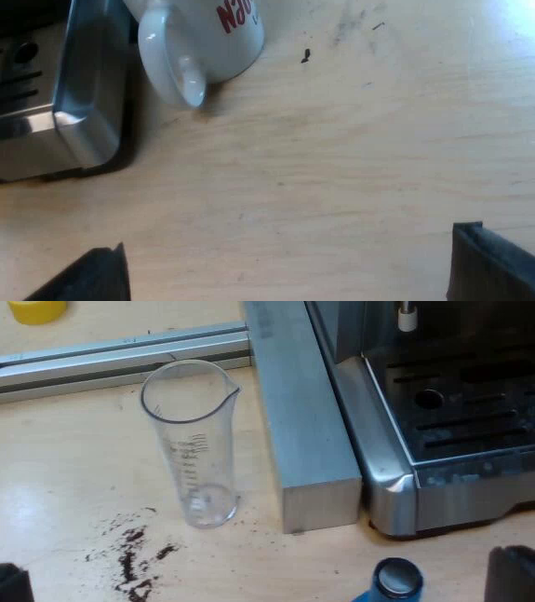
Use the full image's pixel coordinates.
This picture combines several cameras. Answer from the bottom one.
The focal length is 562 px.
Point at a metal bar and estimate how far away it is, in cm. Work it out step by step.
Pixel: (301, 421)
Edge pixels: (260, 385), (327, 372)
Apparent size = sqrt((327 - 260)^2 + (385 - 372)^2) = 68 px
Real size: about 5.0 cm
Depth = focal length * real size / apparent size = 562 * 5.0 / 68 = 41.3 cm
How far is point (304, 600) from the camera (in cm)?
36.1
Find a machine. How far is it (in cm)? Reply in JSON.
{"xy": [445, 421], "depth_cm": 37.1}
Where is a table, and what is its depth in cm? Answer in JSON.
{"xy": [33, 495], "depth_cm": 43.5}
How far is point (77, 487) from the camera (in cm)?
43.7
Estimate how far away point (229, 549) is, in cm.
39.0
